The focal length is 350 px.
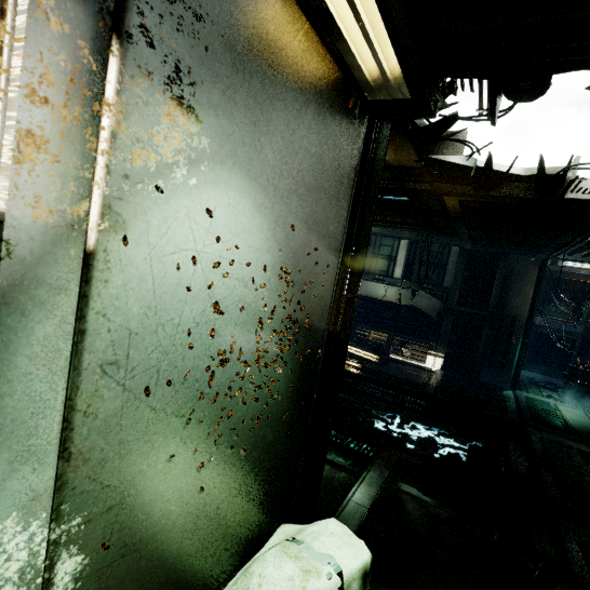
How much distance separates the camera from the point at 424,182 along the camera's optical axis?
5.03 m

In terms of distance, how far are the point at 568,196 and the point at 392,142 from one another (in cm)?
258

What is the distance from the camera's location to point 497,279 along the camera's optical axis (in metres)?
10.8

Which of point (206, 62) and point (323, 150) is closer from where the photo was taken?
point (206, 62)

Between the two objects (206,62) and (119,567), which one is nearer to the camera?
(206,62)

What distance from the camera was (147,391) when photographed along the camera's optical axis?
38.8 inches

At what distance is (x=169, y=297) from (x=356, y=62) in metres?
1.53

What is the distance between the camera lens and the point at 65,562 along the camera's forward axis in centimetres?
100

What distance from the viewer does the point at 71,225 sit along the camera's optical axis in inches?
31.9

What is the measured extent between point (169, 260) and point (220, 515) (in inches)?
49.8

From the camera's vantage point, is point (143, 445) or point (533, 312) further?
point (533, 312)

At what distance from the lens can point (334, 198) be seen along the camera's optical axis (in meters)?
1.98

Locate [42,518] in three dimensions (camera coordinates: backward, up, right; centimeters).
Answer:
(-89, -55, -62)

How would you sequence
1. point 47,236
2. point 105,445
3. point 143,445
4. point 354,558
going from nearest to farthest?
point 47,236 < point 105,445 < point 143,445 < point 354,558

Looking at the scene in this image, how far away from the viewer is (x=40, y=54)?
0.70 m

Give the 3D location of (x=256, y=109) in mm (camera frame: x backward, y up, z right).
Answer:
(-1285, 683, -137)

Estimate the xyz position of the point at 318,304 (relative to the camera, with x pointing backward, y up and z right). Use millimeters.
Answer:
(-2083, -55, 146)

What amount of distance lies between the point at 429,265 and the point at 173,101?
483 inches

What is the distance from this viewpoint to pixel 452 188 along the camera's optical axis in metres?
4.97

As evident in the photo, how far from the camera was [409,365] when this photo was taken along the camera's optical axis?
11.8 metres

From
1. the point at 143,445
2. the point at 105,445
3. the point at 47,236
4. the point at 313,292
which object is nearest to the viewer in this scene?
the point at 47,236

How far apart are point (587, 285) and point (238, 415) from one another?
16.0 metres

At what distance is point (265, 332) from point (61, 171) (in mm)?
1041
